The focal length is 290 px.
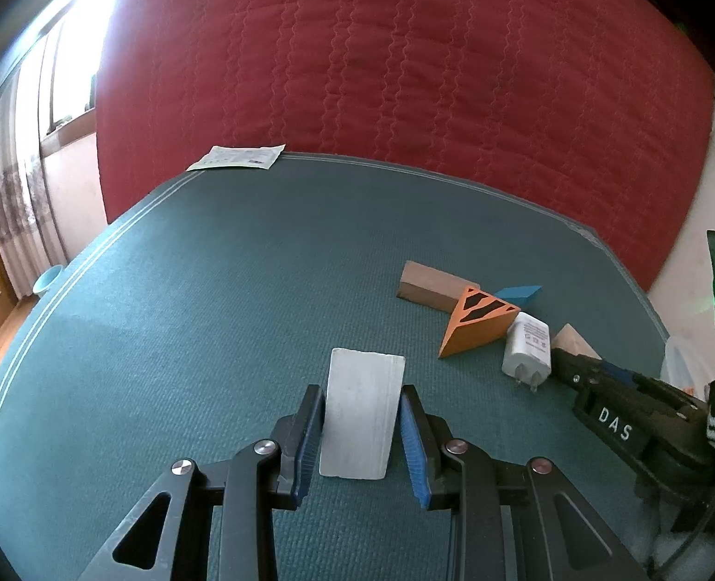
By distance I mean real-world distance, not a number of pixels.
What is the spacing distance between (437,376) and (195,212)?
28.6 centimetres

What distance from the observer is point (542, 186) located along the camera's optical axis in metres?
0.487

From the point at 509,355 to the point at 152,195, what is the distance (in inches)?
17.14

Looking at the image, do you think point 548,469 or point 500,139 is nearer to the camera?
point 548,469

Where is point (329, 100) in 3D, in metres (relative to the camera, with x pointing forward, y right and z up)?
(0.427, -0.050, 0.340)

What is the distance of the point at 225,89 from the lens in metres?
0.400

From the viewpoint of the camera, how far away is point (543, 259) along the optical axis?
0.970ft

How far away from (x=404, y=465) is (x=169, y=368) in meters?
0.143

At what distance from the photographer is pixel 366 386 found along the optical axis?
0.360ft

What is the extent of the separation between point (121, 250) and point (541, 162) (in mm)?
693

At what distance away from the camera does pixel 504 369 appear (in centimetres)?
16.0

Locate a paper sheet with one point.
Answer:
(237, 158)

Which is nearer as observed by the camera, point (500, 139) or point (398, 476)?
point (398, 476)

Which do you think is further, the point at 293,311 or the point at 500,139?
the point at 500,139

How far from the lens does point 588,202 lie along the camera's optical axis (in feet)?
1.578

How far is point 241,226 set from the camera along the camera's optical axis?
0.254 m

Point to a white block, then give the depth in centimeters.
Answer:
(365,410), 10.9 centimeters

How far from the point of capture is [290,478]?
0.206 feet

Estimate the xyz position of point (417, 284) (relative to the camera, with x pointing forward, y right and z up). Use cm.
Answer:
(19.6, 4.2, 0.5)

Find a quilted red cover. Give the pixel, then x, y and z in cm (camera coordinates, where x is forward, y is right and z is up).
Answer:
(408, 94), at (41.6, 8.8, 35.1)
